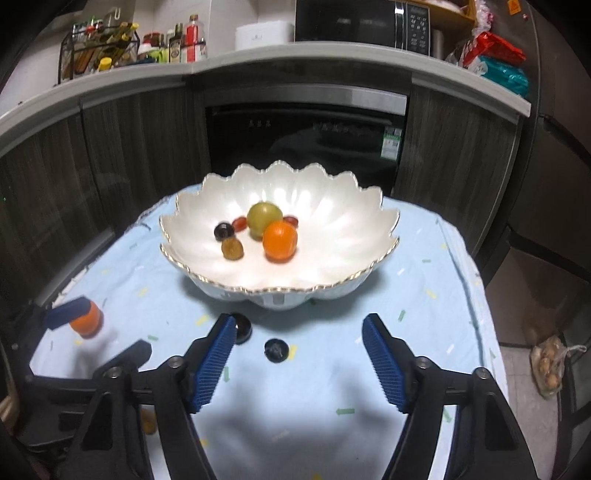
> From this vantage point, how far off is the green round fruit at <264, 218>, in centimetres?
Maybe 27.3 cm.
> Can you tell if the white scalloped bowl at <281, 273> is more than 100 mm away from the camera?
yes
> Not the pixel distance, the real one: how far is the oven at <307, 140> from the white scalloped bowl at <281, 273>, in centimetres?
My estimate is 43.7 cm.
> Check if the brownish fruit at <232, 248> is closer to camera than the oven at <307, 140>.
yes
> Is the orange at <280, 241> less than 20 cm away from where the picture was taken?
no
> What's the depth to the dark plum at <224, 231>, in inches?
Roughly 11.1 in.
